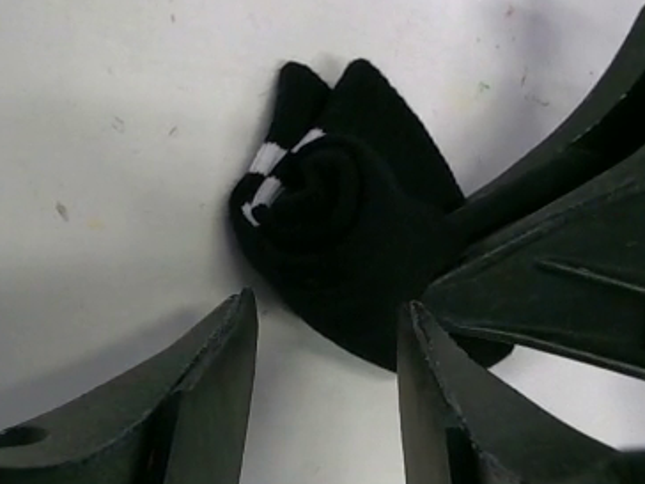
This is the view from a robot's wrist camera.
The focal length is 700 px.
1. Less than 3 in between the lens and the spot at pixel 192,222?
No.
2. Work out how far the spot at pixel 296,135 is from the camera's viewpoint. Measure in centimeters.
Roughly 19.5 cm from the viewpoint.
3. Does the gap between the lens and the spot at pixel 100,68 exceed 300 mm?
No.
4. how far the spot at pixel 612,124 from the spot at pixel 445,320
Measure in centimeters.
Somewhere around 7.9 cm.
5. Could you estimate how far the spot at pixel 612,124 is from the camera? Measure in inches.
8.0 in, roughly.
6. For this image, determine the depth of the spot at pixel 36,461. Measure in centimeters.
Somewhere near 6.2 cm.
